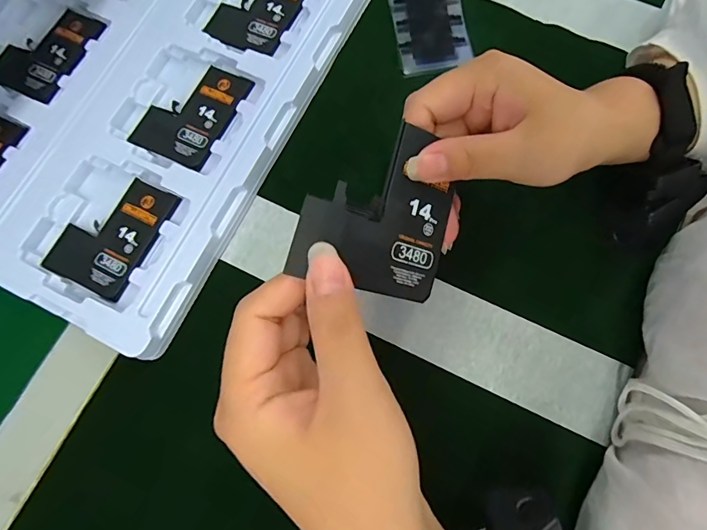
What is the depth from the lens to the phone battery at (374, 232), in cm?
18.8
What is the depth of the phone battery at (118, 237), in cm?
29.1
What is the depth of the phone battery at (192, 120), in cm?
31.5
